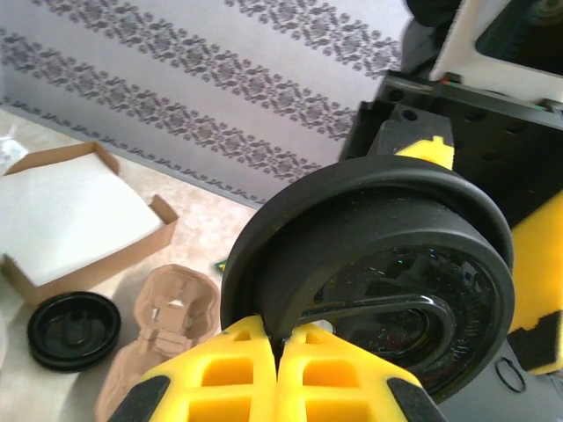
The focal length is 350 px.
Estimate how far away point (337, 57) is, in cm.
59.2
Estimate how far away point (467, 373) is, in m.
0.11
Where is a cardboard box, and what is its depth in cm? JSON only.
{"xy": [83, 279], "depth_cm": 41.4}
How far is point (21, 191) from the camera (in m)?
0.47
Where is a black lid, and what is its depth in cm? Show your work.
Pixel: (73, 329)
Edges: (73, 292), (73, 371)
Apparent size = 371 - 292 = 79 px
Actual size: about 9.0 cm
Distance from the camera = focal length * actual size / apparent size = 350 * 9.0 / 79 = 39.9 cm
